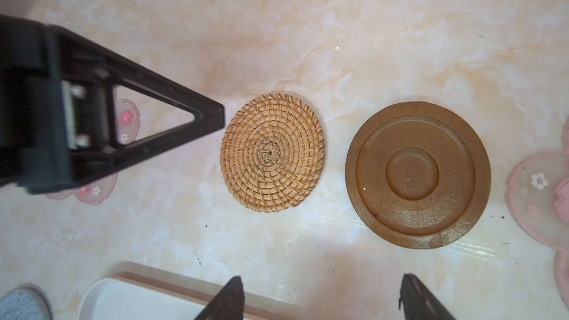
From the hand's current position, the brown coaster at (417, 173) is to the right.
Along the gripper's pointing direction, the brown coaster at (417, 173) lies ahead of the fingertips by 10.0cm.
